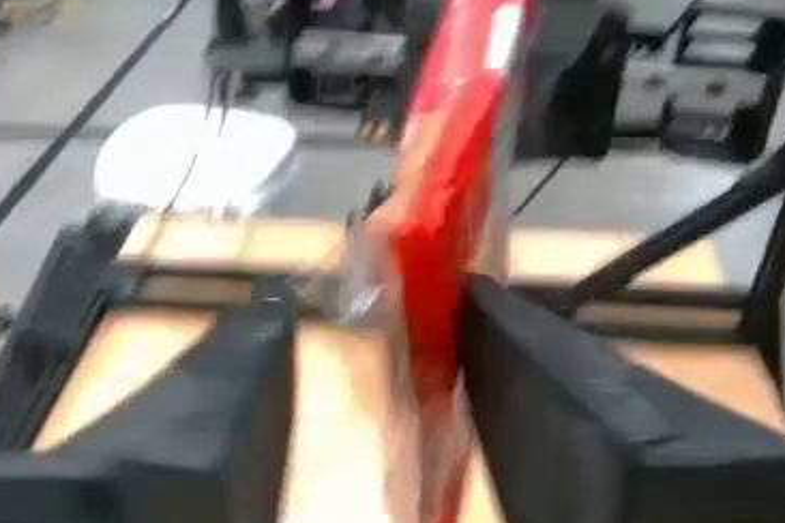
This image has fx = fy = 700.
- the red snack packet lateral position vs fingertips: Right 0.6 cm
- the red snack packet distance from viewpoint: 9.4 cm
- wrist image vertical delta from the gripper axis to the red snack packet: Up 1.9 cm
